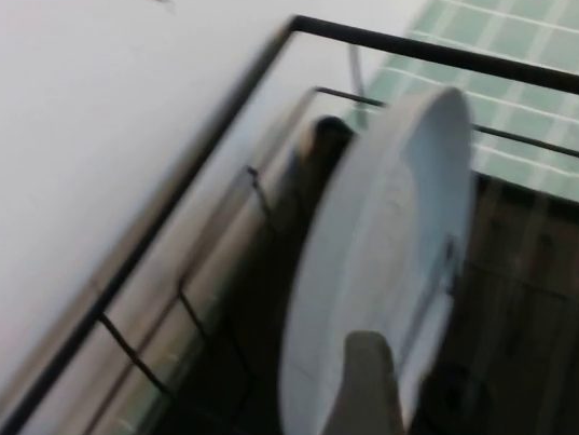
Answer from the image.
I want to know how far the spot at (468, 358) is from the camera. Answer in cm. Leave out the unit.
40.6
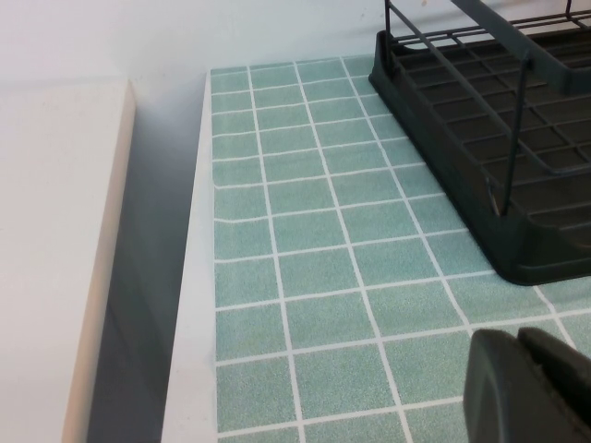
I want to know how far the green tiled table located at (305, 269) is from the camera. Answer in cm. Leave out the unit.
37.9
